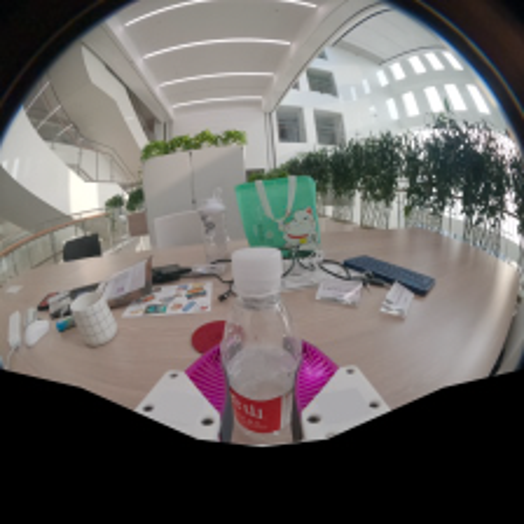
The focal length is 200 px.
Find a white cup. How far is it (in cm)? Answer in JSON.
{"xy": [94, 316], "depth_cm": 24.1}
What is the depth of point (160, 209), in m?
2.539
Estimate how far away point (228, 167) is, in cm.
258.2
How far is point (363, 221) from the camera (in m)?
3.096
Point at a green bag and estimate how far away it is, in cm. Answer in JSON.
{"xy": [281, 214], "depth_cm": 60.3}
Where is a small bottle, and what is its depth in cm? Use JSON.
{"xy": [211, 211], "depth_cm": 56.7}
